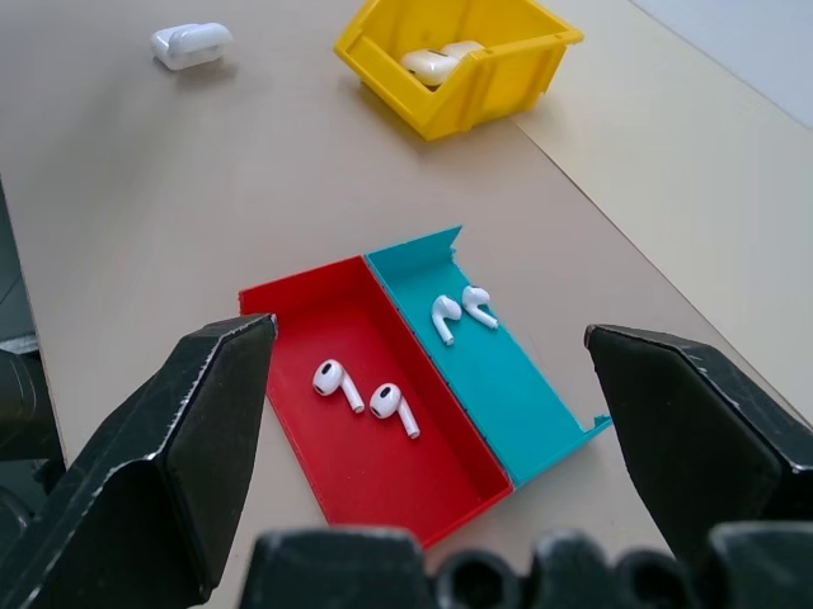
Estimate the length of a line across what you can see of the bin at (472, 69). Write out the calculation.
True size ≈ 17.9 cm
Endpoints: (353, 69), (555, 69)
Size in pixels = 555 - 353 = 202 px
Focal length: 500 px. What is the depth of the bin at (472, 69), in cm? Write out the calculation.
Distance = focal length * true size / size in pixels = 500 * 17.9 / 202 = 44.3 cm
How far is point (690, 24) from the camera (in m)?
0.598
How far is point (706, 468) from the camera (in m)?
0.067
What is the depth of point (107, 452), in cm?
5.7
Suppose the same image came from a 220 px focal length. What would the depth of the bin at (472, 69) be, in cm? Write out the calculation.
Distance = focal length * true size / size in pixels = 220 * 17.9 / 202 = 19.5 cm
